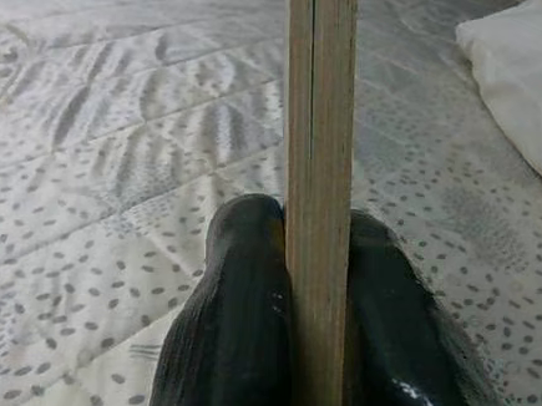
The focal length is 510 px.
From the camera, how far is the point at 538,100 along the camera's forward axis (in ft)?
1.748

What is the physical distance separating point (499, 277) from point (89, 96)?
42.0cm

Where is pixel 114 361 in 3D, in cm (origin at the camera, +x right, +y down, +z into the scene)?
(-9.1, 9.2, 29.2)

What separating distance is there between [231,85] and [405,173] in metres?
0.226

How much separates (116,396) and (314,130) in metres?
0.254

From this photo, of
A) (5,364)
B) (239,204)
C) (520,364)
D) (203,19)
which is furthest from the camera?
(203,19)

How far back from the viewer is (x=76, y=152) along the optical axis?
440mm

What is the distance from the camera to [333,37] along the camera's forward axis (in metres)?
0.069

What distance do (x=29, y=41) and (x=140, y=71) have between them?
14.6cm

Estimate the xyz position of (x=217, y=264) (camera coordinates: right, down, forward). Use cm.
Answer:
(-0.8, 0.9, 7.4)

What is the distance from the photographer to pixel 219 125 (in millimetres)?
510

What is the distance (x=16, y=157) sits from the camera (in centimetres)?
42.4

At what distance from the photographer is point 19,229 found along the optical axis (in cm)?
36.0

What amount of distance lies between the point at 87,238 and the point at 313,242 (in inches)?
12.86

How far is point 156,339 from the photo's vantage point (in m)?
0.306

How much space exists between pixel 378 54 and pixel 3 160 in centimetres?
52.0

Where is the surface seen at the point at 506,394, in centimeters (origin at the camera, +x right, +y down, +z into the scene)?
(14.6, 11.9, 31.4)

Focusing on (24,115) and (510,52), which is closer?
(24,115)

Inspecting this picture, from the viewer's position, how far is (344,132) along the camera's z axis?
0.224 ft

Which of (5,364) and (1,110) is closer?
(5,364)

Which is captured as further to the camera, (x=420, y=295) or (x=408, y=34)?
(x=408, y=34)

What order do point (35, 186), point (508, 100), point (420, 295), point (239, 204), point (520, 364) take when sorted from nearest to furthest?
point (420, 295) → point (239, 204) → point (520, 364) → point (35, 186) → point (508, 100)

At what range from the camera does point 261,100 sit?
563 mm
